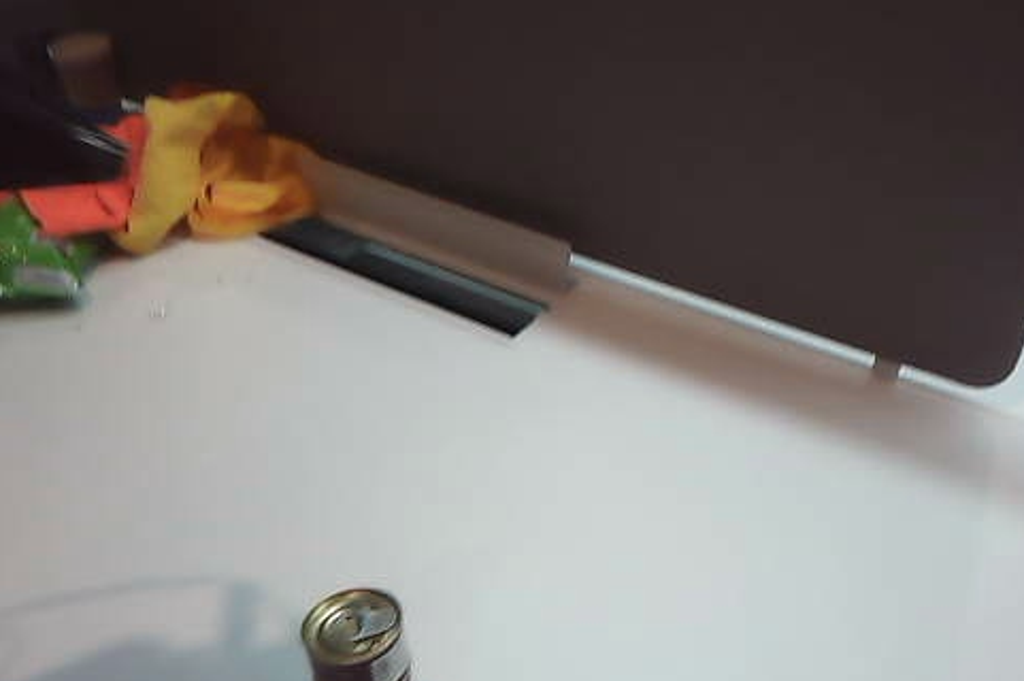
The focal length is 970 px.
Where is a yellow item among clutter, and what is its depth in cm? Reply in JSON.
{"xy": [213, 169], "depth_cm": 104.5}
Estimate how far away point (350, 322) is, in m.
0.937
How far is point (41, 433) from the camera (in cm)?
81.1
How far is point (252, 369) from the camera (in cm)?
87.9
